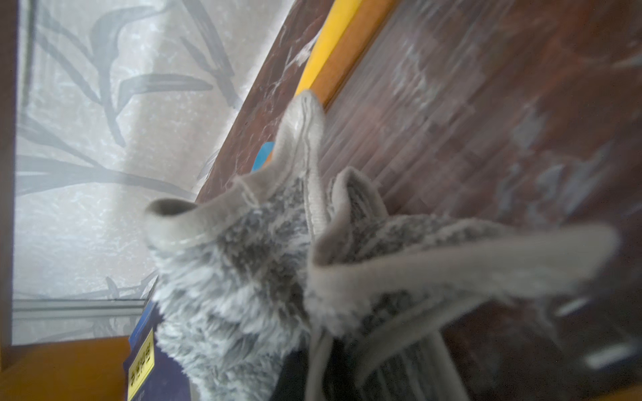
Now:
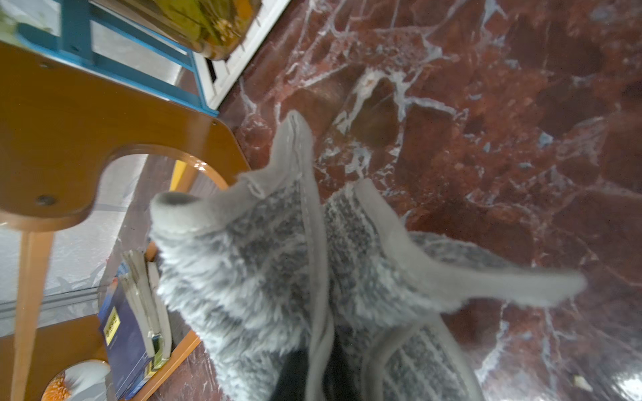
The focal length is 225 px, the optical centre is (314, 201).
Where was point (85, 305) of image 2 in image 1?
[128, 321]
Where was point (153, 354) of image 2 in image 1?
out of view
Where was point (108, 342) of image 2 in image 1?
[131, 395]
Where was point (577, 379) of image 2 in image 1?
out of view
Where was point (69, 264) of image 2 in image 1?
[121, 262]
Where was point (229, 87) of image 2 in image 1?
out of view
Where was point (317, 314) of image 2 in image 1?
moved
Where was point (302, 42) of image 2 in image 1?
out of view
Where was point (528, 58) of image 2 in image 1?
out of view
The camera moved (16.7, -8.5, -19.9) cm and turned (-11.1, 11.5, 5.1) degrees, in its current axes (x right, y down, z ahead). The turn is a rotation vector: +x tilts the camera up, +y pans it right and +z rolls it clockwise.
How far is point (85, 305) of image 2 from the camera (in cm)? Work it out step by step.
Match in image 1: (128, 321)
Lens distortion: small, but non-square pixels can throw off triangulation
Depth by eye ≈ 72.3 cm
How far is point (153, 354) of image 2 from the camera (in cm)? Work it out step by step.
Match in image 1: out of view, so can't triangulate
Depth by eye ≈ 32.5 cm
